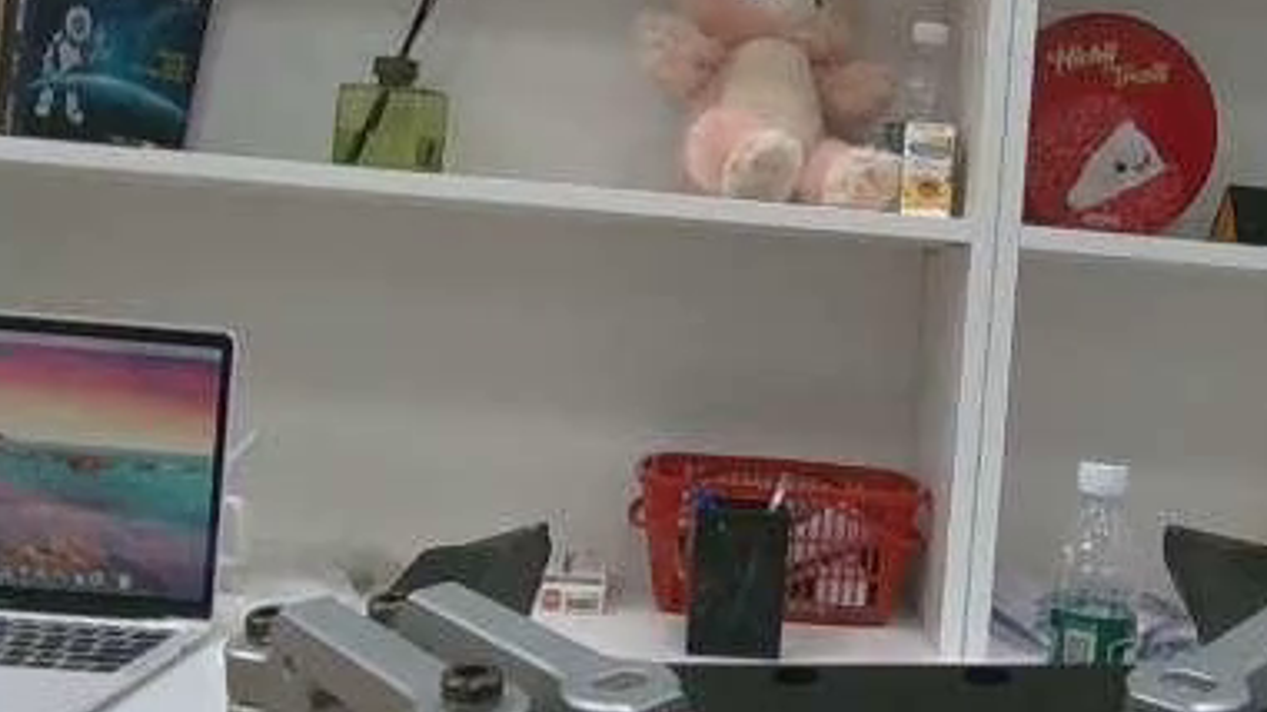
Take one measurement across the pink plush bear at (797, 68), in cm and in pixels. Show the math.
True size ≈ 20.8 cm
Opposite edges: (646, 68), (882, 68)
Apparent size = 882 − 646 = 236 px
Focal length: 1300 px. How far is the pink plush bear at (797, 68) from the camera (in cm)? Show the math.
Depth = focal length × true size ÷ apparent size = 1300 × 20.8 ÷ 236 = 114.6 cm
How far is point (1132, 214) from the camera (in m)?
1.169
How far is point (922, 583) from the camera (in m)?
1.085
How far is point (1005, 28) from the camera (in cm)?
101.1
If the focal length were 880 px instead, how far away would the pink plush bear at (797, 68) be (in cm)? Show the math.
Depth = focal length × true size ÷ apparent size = 880 × 20.8 ÷ 236 = 77.6 cm
